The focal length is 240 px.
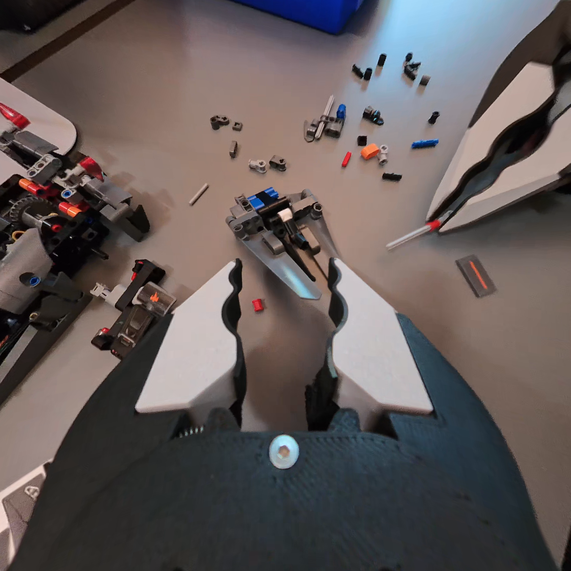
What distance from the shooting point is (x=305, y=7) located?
0.871 ft

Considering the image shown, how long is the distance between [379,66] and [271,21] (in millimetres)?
142

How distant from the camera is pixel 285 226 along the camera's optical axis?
16.5 cm

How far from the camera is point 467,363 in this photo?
170 millimetres

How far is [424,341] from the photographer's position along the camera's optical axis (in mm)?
79

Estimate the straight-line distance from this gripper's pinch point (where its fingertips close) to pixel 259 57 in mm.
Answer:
264

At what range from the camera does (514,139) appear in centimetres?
17.5

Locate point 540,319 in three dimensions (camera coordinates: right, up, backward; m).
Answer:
(0.192, -0.025, -0.180)

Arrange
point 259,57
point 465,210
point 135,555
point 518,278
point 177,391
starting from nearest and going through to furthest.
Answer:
point 135,555
point 177,391
point 465,210
point 518,278
point 259,57

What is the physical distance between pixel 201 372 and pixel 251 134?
23.5 centimetres

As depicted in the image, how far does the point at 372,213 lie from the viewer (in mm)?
206

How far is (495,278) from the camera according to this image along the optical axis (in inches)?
7.47

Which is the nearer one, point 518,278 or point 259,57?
point 518,278

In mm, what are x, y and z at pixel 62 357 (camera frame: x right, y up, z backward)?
(-155, -50, -166)

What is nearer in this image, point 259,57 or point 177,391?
point 177,391

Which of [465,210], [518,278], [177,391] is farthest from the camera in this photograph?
[518,278]

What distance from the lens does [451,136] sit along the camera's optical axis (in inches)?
9.20

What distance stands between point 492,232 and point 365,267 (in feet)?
0.379

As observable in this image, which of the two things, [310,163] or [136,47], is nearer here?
[310,163]

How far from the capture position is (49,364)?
0.165 meters

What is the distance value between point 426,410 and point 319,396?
11.0 cm

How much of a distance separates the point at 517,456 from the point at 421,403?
164 mm

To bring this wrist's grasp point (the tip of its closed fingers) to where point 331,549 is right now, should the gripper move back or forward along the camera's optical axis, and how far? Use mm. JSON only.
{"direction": "back", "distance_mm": 114}

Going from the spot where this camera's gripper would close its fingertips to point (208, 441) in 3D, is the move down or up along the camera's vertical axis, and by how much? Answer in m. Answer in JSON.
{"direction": "down", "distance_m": 0.048}

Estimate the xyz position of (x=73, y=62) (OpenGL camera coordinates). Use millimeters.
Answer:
(-229, 241, -259)

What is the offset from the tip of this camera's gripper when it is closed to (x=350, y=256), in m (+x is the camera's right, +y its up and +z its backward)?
(0.053, 0.008, -0.042)

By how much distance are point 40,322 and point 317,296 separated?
0.616ft
